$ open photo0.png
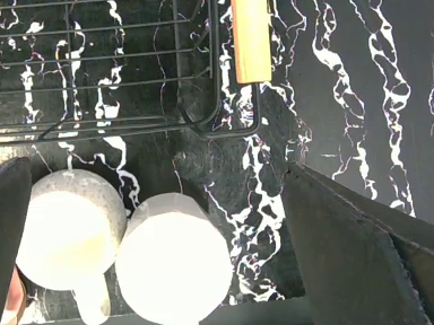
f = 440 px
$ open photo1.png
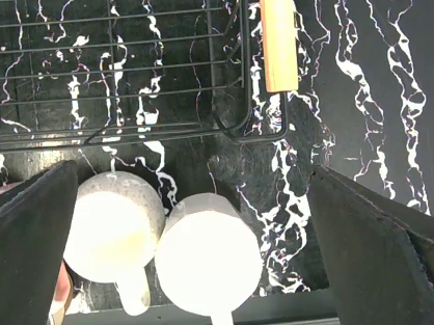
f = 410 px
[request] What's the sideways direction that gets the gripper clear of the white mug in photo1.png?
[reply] Right
